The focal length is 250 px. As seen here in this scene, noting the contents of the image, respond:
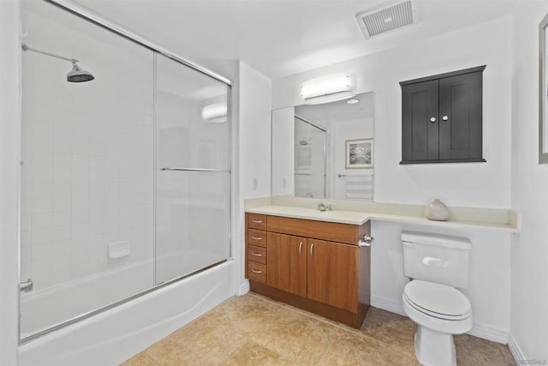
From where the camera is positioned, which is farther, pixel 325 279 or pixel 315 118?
pixel 315 118

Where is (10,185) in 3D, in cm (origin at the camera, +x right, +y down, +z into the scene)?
(-124, 1, 116)

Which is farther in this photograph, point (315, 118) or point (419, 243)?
point (315, 118)

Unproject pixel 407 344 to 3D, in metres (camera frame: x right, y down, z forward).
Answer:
(0.96, 1.16, 1.78)

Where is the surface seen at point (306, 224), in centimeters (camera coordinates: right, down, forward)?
(28, 36, 218)

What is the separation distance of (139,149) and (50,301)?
4.62 ft

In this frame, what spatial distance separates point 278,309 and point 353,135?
70.3 inches

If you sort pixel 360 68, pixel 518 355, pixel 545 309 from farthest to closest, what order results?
pixel 360 68
pixel 518 355
pixel 545 309

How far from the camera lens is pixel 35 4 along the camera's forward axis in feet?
5.41

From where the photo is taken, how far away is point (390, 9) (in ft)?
5.48

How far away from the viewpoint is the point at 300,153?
9.14ft

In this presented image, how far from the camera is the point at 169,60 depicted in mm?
2186

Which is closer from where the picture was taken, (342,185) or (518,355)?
(518,355)

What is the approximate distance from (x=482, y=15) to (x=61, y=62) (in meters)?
3.16

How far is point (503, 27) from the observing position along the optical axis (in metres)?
1.80

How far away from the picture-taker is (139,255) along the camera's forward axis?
246 centimetres

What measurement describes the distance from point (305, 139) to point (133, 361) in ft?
7.77

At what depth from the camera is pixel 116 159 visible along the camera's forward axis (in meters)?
2.35

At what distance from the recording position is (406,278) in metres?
2.16

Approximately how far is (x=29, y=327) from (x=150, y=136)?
5.53 feet

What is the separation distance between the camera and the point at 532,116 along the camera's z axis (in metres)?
1.46

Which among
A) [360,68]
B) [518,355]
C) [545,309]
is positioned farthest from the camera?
[360,68]

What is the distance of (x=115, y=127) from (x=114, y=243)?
1.10 m
